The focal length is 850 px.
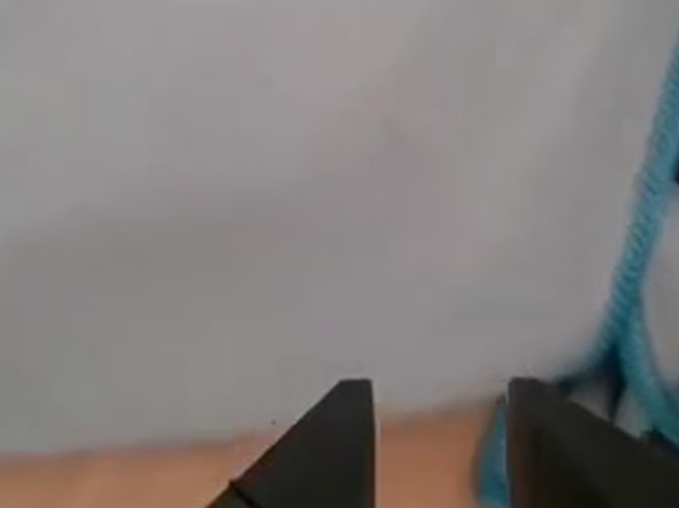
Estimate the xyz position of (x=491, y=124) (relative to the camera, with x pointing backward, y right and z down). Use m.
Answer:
(-0.182, 0.033, -0.028)

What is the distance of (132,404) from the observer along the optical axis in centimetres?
15.4

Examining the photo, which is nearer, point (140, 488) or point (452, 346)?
point (140, 488)

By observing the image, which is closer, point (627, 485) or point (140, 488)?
point (627, 485)

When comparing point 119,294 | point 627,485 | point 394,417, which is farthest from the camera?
point 394,417

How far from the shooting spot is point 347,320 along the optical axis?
0.558ft

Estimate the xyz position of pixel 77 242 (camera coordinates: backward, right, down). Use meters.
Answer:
(-0.148, -0.045, -0.002)

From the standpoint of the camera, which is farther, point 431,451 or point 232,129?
point 431,451

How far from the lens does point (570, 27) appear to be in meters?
0.188

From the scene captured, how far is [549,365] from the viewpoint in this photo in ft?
0.621

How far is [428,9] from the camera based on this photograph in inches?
6.83

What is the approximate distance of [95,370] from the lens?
0.151m

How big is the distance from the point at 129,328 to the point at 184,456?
0.027m

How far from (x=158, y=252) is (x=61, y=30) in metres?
0.041

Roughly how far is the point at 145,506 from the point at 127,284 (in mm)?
41

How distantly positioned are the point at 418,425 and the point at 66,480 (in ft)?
0.233

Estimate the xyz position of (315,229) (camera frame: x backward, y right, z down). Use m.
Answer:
(-0.166, -0.004, -0.005)

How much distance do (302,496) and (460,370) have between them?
4.46 inches

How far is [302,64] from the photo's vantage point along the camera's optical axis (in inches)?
6.42

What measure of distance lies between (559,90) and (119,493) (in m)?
0.124

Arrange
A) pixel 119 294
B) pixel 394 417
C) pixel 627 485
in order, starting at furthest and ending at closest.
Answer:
pixel 394 417 → pixel 119 294 → pixel 627 485

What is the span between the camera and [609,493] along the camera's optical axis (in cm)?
7.2

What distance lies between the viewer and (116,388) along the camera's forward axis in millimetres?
153
